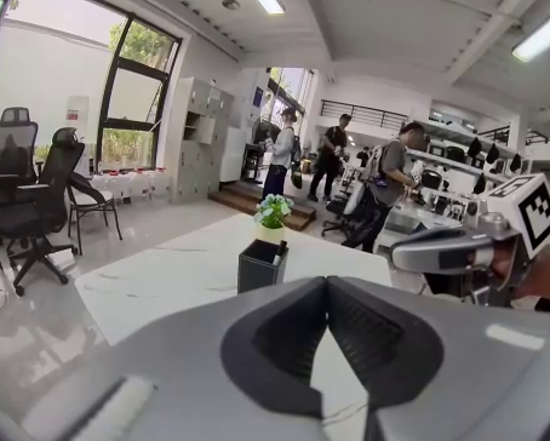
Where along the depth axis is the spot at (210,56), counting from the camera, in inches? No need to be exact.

98 inches.

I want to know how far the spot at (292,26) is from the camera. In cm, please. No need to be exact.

173 centimeters.

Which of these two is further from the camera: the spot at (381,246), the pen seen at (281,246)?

The spot at (381,246).

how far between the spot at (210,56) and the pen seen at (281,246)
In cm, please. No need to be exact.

375 centimeters.

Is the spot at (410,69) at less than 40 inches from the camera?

No.

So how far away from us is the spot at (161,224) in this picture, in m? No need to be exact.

2.17 meters.

